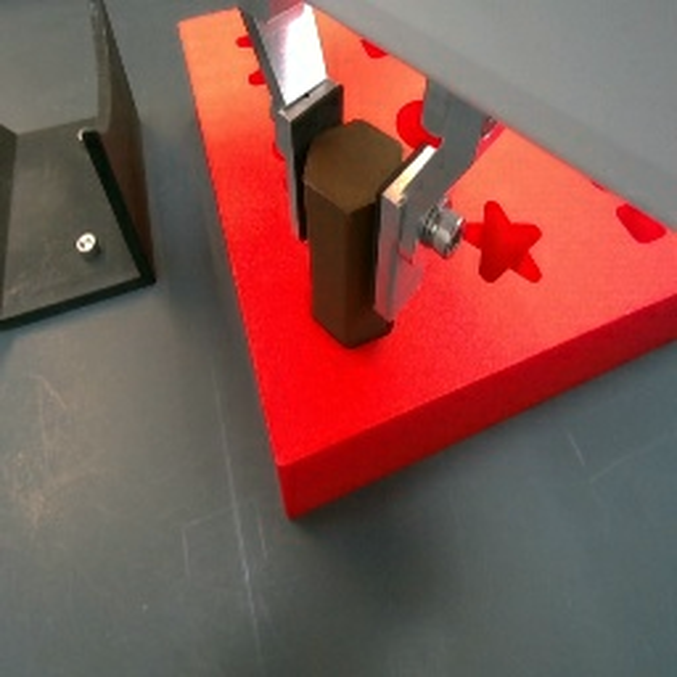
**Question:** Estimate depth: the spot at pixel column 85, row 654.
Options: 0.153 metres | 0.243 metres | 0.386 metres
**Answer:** 0.153 metres

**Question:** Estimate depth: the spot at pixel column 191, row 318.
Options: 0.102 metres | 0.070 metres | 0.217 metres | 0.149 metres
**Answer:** 0.217 metres

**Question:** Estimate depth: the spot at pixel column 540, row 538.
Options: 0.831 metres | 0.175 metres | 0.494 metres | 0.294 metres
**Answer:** 0.175 metres

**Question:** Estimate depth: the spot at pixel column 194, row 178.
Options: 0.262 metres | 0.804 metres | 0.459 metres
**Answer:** 0.262 metres

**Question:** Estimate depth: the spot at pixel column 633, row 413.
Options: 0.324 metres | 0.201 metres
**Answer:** 0.201 metres

